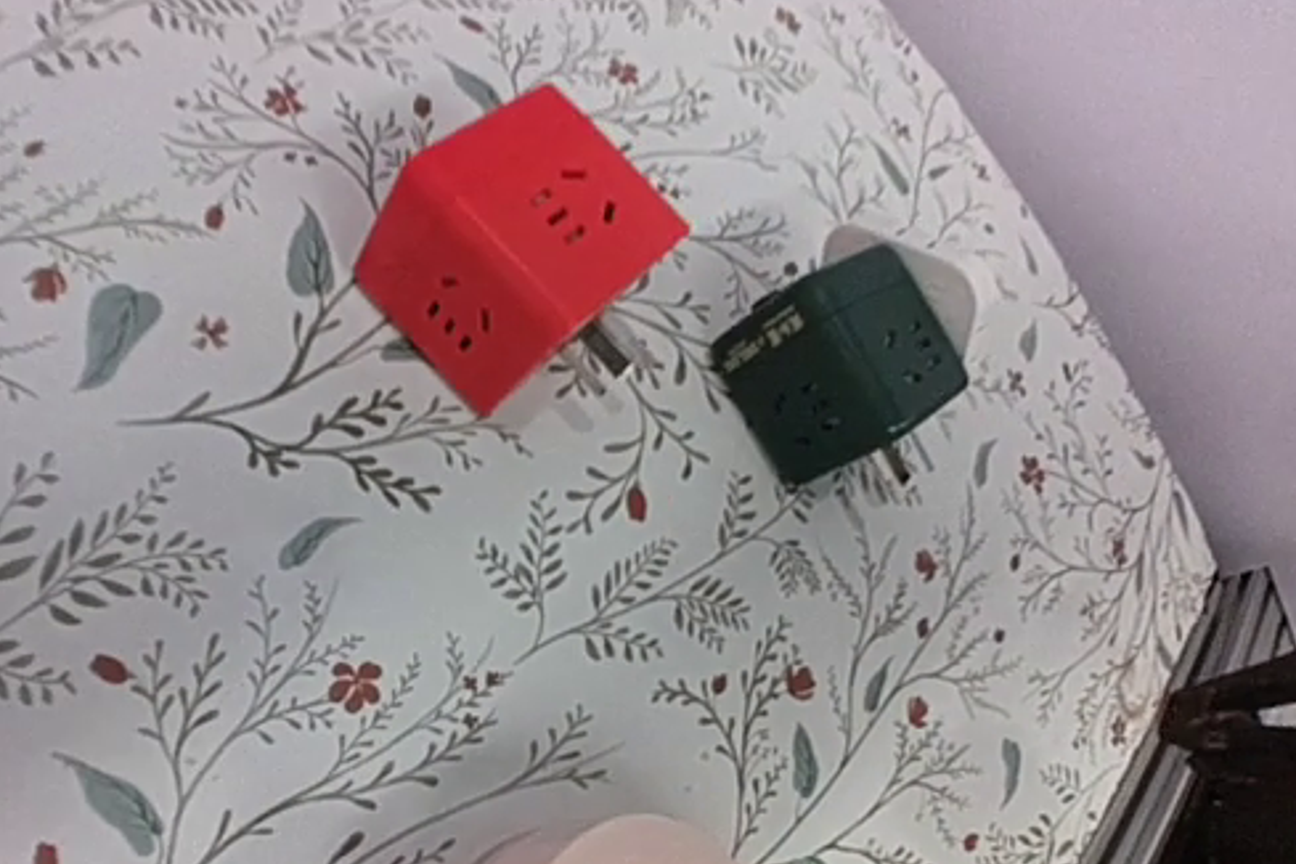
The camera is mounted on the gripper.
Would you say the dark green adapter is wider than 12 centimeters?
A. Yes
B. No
B. No
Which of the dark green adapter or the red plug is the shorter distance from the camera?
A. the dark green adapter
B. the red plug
B. the red plug
